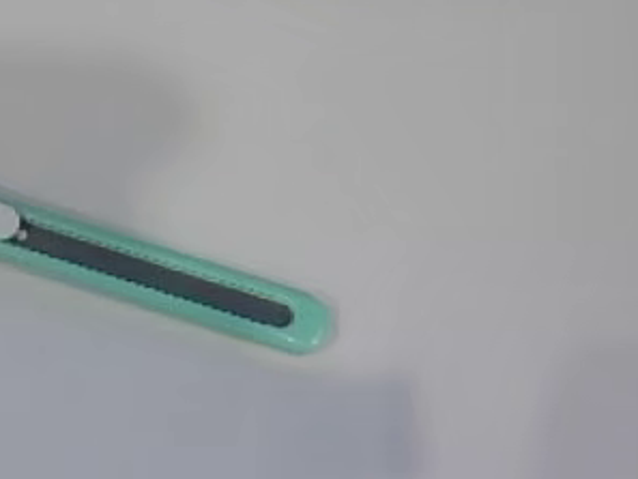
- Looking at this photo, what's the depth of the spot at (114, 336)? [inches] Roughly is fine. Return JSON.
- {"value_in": 10}
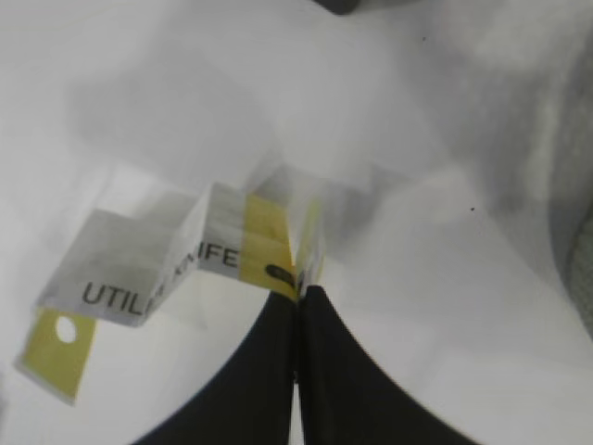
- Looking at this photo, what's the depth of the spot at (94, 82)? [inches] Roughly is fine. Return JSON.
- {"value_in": 6}
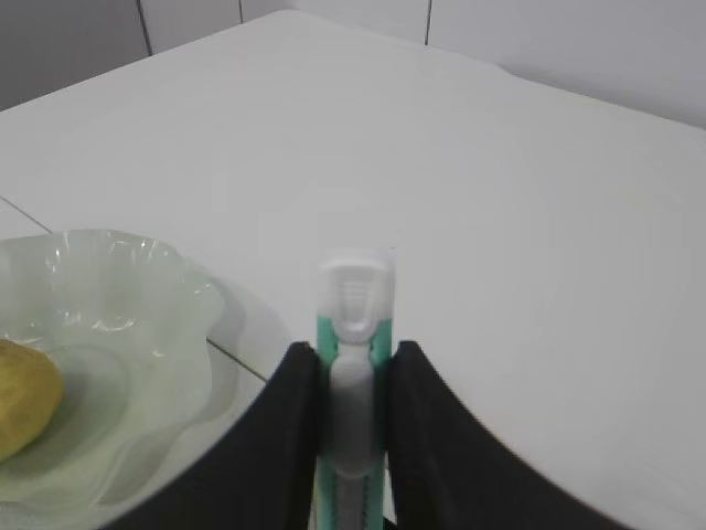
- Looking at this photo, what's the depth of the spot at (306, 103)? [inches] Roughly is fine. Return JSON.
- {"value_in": 27}
